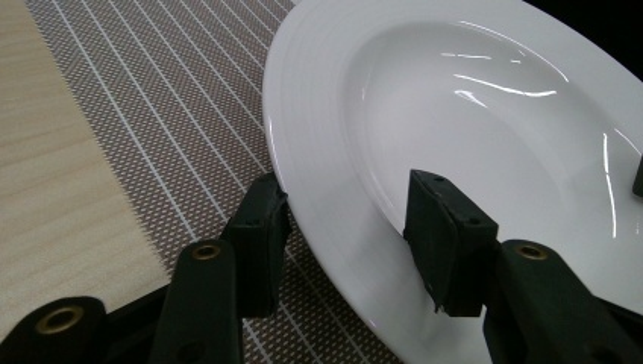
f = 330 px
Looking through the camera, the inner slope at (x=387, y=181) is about 13.9 cm away.
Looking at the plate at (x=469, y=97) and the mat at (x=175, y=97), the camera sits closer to the mat.
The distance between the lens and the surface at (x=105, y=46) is 16.5 cm.
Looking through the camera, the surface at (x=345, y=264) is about 8.2 cm away.
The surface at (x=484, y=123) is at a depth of 18.1 cm.
